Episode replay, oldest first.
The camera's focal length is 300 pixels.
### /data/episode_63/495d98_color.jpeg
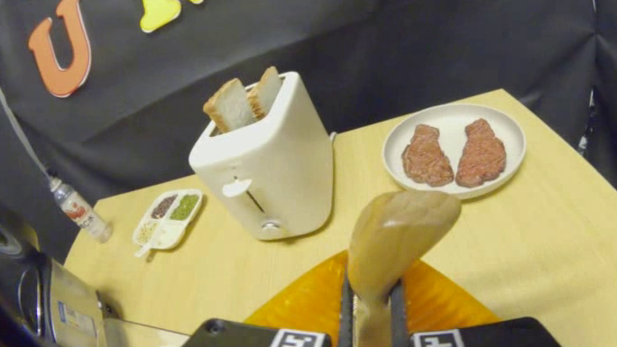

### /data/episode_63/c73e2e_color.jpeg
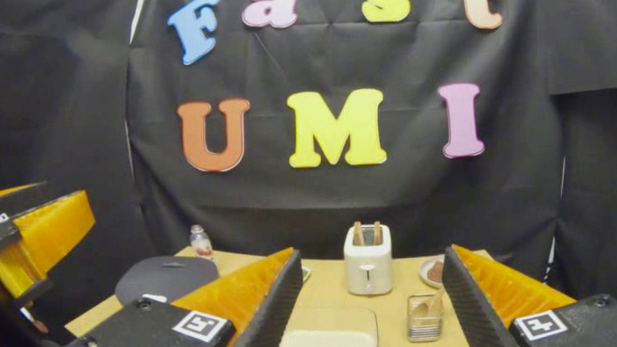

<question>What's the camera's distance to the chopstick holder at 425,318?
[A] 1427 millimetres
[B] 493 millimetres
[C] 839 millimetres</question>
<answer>B</answer>
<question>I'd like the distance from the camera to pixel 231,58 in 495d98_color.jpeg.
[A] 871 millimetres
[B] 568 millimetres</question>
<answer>B</answer>
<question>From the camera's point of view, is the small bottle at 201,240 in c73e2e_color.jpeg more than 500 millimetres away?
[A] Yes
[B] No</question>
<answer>A</answer>
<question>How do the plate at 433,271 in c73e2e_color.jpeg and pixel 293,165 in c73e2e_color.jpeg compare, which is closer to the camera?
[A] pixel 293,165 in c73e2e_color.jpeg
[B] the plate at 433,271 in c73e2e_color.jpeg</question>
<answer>B</answer>
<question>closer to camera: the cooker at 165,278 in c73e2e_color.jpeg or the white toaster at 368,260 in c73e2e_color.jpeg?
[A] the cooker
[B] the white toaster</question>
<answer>A</answer>
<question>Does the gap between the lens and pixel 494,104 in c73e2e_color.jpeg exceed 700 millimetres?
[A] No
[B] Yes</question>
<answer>B</answer>
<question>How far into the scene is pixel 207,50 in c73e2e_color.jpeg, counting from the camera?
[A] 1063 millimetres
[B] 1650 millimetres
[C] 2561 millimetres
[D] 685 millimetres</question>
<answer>A</answer>
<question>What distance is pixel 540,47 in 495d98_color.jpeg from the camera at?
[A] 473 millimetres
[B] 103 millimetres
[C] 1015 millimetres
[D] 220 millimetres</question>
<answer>A</answer>
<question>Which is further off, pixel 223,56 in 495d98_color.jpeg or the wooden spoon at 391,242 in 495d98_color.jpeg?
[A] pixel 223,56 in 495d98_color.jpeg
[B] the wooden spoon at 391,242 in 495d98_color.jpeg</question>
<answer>A</answer>
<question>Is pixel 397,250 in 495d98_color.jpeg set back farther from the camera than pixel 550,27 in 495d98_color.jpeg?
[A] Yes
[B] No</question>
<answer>B</answer>
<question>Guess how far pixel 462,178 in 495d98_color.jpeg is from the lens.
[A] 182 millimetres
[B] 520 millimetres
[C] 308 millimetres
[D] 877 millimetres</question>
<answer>C</answer>
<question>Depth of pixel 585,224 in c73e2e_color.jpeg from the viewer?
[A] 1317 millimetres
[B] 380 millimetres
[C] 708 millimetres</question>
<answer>C</answer>
